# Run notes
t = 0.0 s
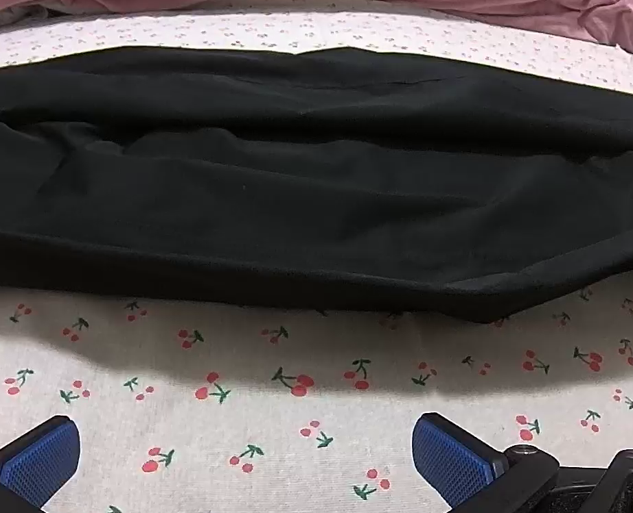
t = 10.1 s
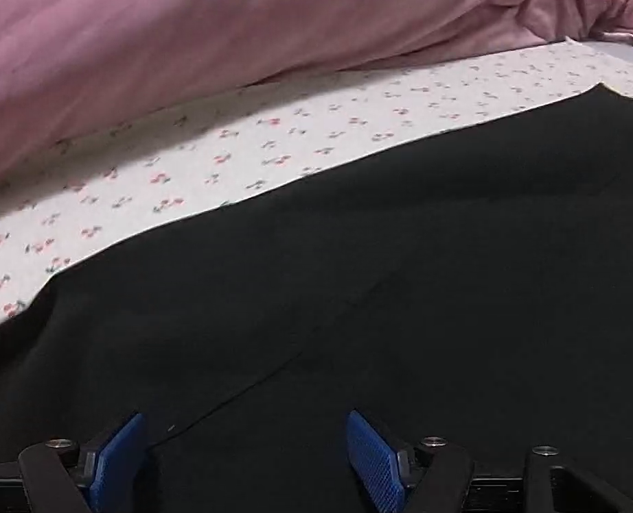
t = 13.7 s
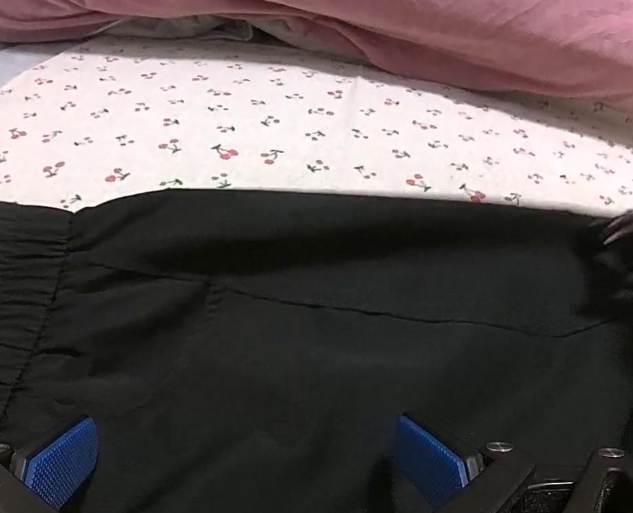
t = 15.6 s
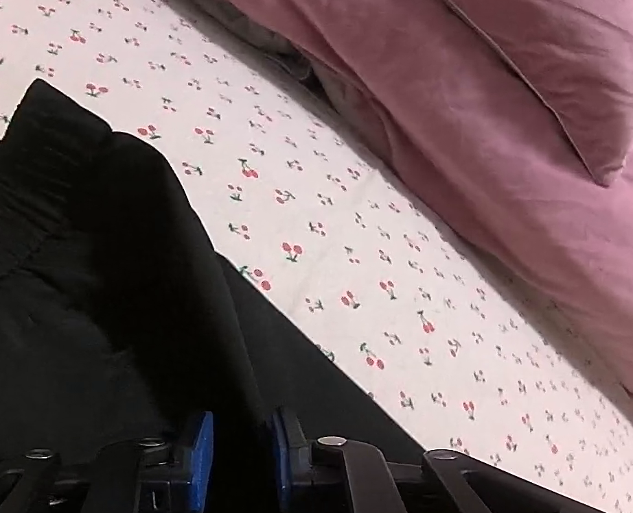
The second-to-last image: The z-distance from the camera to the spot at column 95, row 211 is 8.0in.
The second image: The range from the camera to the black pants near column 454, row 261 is 8.0in.
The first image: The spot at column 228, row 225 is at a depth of 10.1in.
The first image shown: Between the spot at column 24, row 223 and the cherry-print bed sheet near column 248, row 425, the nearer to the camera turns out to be the cherry-print bed sheet near column 248, row 425.
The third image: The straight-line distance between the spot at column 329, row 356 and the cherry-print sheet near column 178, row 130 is 7.6in.
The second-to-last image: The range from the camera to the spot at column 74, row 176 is 10.3in.
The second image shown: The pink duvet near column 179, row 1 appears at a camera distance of 12.3in.
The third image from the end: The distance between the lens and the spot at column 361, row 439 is 4.8in.
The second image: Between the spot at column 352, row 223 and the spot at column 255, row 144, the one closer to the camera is the spot at column 352, row 223.
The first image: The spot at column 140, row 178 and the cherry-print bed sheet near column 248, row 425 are 6.3in apart.
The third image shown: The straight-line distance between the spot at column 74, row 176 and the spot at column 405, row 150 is 7.9in.
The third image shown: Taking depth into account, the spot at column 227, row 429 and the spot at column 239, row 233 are 3.2in apart.
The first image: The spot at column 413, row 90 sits 16.0in from the camera.
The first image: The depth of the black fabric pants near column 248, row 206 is 10.5in.
